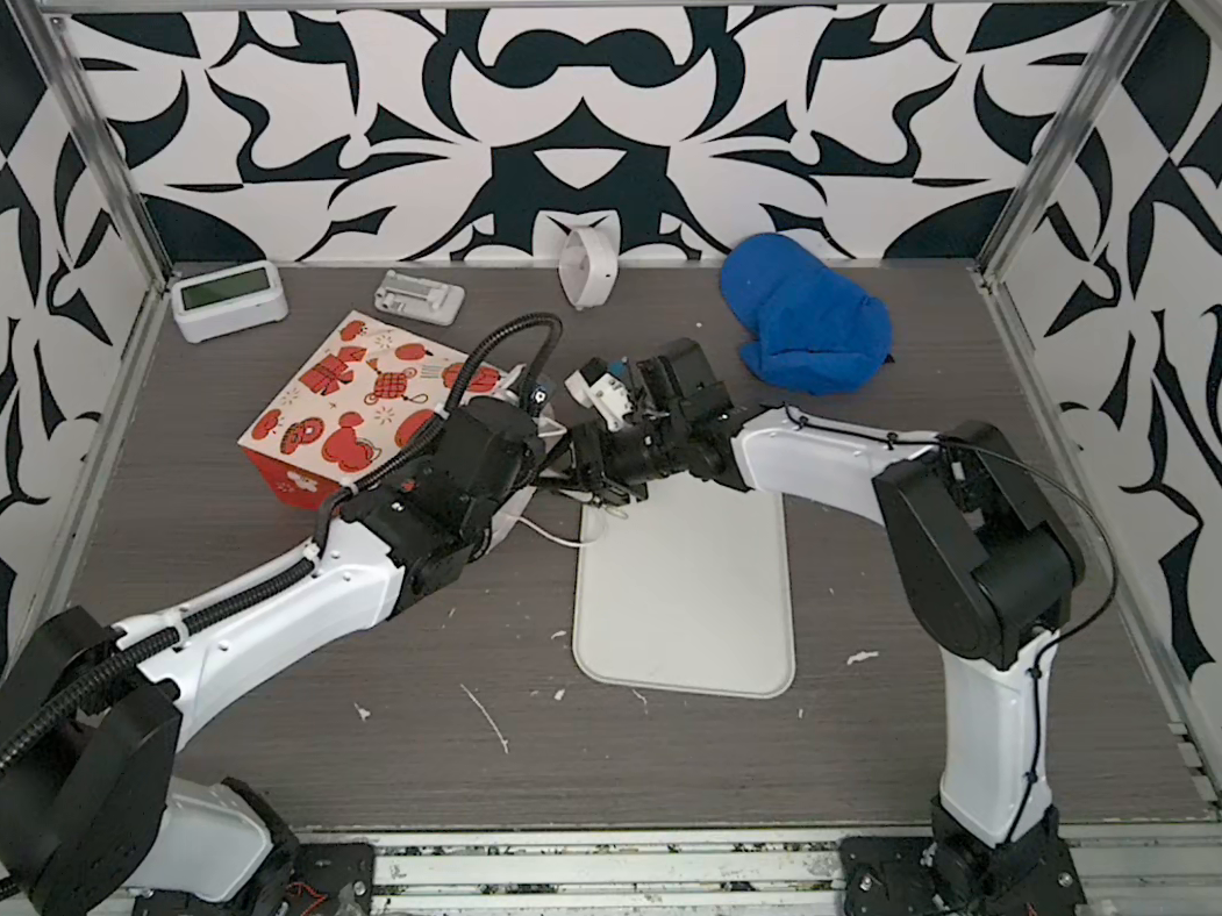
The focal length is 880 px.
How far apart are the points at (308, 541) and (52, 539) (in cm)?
62.5
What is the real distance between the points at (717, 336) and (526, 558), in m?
0.403
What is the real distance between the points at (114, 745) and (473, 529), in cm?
30.1
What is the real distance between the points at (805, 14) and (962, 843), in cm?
82.5
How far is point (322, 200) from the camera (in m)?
1.195
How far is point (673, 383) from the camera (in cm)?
81.2
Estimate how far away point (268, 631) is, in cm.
50.2
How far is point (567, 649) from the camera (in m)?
0.879
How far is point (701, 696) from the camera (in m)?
0.852
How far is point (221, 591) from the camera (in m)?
0.507
